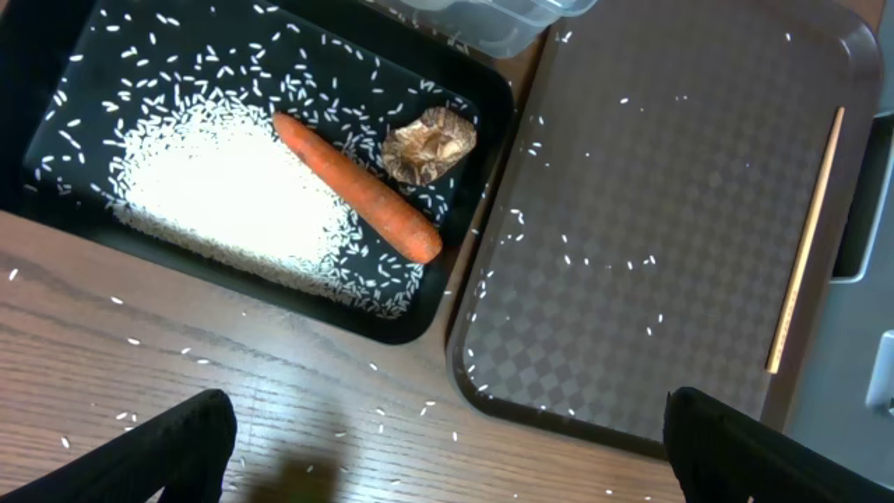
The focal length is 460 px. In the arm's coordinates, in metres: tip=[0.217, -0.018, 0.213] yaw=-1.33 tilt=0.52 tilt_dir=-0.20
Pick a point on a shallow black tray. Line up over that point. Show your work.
Shallow black tray: at (42, 25)
Spot straight below the gripper: (371, 303)
Gap right in the picture ≈ -0.185 m
Gap up in the picture ≈ 0.160 m
Picture right, in the arm's axes = (cos(yaw), sin(yaw)) = (cos(-1.33), sin(-1.33)) = (0.238, -0.971)
Picture up, in the arm's axes = (-sin(yaw), cos(yaw)) = (0.971, 0.238)
Move = gap right × picture right + gap up × picture up = -0.185 × (0.238, -0.971) + 0.160 × (0.971, 0.238) = (0.111, 0.218) m
Target = tip + move = (0.217, -0.018) + (0.111, 0.218) = (0.328, 0.200) m
Distance to move = √(0.111² + 0.218²) = 0.245 m
Already lined up (within 0.02 m)? 0.245 ≥ 0.02, so no
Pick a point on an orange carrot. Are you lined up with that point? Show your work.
Orange carrot: at (398, 222)
Spot straight below the gripper: (371, 303)
Gap right in the picture ≈ 0.015 m
Gap up in the picture ≈ 0.054 m
Picture right, in the arm's axes = (cos(yaw), sin(yaw)) = (cos(-1.33), sin(-1.33)) = (0.238, -0.971)
Picture up, in the arm's axes = (-sin(yaw), cos(yaw)) = (0.971, 0.238)
Move = gap right × picture right + gap up × picture up = 0.015 × (0.238, -0.971) + 0.054 × (0.971, 0.238) = (0.056, -0.002) m
Target = tip + move = (0.217, -0.018) + (0.056, -0.002) = (0.273, -0.020) m
Distance to move = √(0.056² + (-0.002)²) = 0.056 m
Lined up (within 0.02 m)? 0.056 ≥ 0.02, so no
